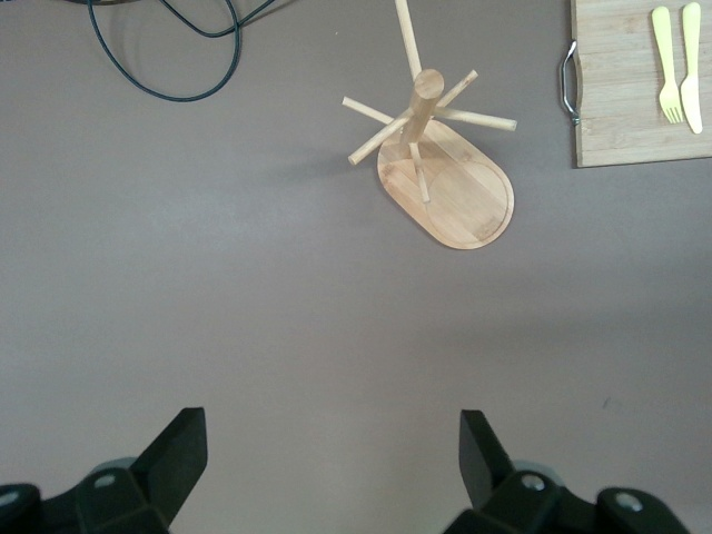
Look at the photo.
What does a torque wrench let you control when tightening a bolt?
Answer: How much turning force is applied.
How far into the scene is the wooden mug tree at (439, 156), counting from the camera in mm? Answer in JSON.
Answer: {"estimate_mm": 627}
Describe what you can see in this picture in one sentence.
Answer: A wooden mug tree stands on a plain grey surface, with a dark cable at the top left, a wooden board holding a yellow fork and knife at the top right, and black gripper fingers at the bottom.
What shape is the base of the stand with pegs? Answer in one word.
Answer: Oval
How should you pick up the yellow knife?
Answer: Grip it gently by the handle.
